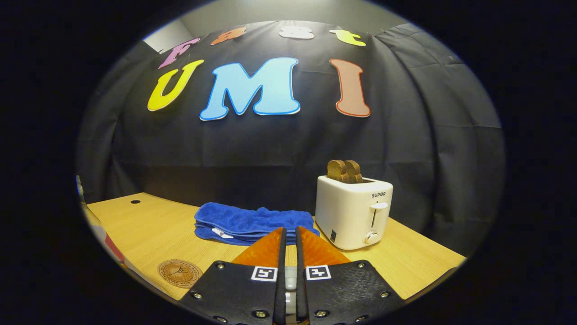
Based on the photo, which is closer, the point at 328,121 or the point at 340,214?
the point at 340,214

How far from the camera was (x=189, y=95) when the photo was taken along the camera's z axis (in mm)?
418

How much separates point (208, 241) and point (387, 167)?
2.152 ft

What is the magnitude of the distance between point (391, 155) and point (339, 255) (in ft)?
1.82

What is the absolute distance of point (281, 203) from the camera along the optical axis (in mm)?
473

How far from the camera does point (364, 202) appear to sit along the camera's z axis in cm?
23.1

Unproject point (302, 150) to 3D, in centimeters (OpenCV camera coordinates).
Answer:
(4.4, -5.7, 46.3)

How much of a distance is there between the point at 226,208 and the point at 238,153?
0.20 m

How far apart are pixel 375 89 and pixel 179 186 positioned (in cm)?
95.5

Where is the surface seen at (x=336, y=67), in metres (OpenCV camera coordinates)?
(0.204, -0.477, 0.457)

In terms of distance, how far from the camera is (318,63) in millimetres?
454

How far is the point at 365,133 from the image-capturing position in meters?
0.48

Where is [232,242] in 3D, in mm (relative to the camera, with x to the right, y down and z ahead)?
(-128, 198, 271)

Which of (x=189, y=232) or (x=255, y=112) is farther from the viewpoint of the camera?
(x=255, y=112)

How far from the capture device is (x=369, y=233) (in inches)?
9.14

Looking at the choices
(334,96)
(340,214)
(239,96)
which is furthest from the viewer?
(334,96)

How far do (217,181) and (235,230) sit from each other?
219mm

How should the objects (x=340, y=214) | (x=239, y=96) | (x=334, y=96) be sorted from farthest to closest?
(x=334, y=96), (x=239, y=96), (x=340, y=214)

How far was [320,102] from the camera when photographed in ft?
1.50

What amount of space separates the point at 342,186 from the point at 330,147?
9.51 inches

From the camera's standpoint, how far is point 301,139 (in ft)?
1.51

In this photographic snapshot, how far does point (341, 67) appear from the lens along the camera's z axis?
1.509ft

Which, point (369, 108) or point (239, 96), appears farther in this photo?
point (369, 108)
